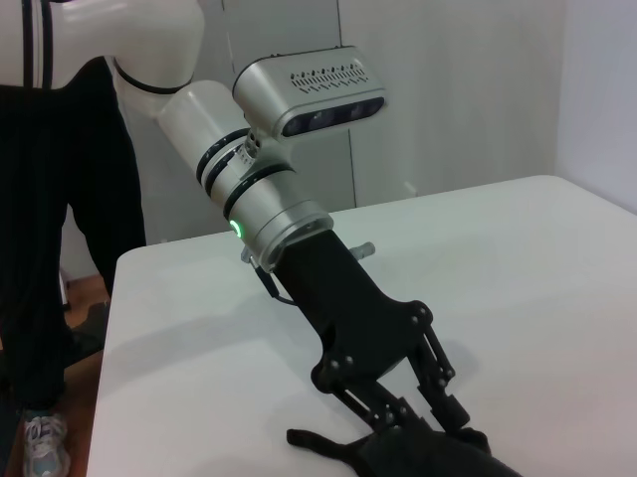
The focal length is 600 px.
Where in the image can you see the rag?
(428,459)

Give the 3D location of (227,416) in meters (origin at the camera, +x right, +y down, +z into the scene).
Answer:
(-0.072, 0.131, 0.450)

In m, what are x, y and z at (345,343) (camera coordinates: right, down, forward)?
(0.013, 0.062, 0.363)

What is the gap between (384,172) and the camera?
1.85 meters

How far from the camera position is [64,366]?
158.1 cm

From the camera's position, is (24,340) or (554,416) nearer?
(554,416)

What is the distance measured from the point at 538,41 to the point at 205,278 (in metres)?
0.71

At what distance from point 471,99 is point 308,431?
0.99 metres

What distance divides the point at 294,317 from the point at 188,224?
1550mm

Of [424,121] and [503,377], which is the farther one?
[424,121]

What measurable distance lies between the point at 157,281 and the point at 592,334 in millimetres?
428

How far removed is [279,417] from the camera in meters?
0.44

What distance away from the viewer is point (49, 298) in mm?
1418

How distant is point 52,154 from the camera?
125.9cm

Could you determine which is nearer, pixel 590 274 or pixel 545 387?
pixel 545 387

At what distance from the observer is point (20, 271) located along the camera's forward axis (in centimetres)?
133.8

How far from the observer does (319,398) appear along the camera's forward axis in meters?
0.46

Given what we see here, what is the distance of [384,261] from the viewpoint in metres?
0.65
